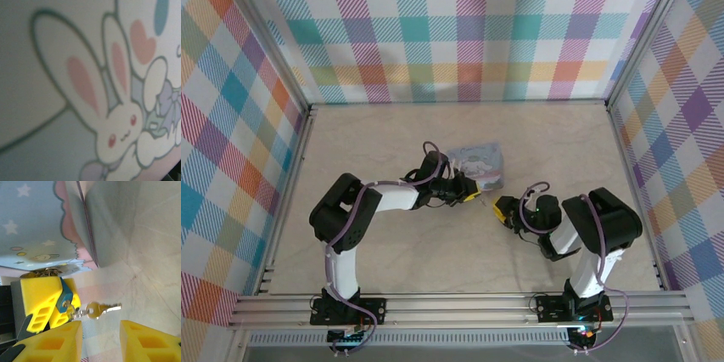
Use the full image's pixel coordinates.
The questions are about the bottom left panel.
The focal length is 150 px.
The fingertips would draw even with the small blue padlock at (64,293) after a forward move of forty-two millimetres.
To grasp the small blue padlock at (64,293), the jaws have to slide left.
